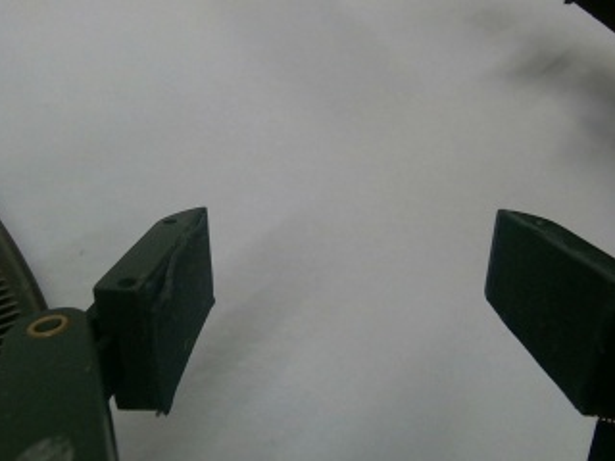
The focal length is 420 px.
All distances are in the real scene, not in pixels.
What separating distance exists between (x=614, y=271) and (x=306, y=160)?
14.2cm

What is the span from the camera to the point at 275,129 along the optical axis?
0.20 meters

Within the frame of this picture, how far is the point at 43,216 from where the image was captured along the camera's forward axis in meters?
0.14

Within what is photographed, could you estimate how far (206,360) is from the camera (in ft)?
0.44

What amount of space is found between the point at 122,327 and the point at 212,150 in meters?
0.12

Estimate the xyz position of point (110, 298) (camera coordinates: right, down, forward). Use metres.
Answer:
(-0.031, 0.011, 0.065)

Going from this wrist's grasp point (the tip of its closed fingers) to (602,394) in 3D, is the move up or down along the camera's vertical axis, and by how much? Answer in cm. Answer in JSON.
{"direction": "down", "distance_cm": 2.2}

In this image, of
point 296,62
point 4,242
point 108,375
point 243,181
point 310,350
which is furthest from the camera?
point 296,62

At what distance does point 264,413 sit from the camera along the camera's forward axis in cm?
13.3

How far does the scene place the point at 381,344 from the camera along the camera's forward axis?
0.16 meters

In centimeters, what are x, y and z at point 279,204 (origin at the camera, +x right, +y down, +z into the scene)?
(-1.2, -1.1, 17.7)

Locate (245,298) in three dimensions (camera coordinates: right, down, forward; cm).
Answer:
(-2.3, 2.5, 15.0)

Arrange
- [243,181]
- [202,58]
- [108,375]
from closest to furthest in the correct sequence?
[108,375] → [243,181] → [202,58]

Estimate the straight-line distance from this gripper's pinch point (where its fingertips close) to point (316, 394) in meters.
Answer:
0.06

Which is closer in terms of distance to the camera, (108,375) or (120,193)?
(108,375)

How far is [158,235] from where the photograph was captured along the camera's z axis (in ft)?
0.28

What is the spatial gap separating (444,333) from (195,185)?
0.394 feet

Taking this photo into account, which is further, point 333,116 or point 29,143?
point 333,116

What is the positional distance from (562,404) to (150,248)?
0.611 ft

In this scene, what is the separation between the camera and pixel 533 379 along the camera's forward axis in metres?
0.18

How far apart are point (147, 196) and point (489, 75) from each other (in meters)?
0.27

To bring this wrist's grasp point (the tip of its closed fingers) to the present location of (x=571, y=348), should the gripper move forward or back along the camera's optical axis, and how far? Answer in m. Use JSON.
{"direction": "back", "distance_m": 0.037}

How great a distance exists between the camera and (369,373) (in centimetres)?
15.3

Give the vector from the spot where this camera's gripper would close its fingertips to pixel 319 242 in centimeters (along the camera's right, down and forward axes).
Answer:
(-0.5, -0.1, 6.2)

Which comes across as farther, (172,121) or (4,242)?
(172,121)

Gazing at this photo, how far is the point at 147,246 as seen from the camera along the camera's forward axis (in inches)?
3.12
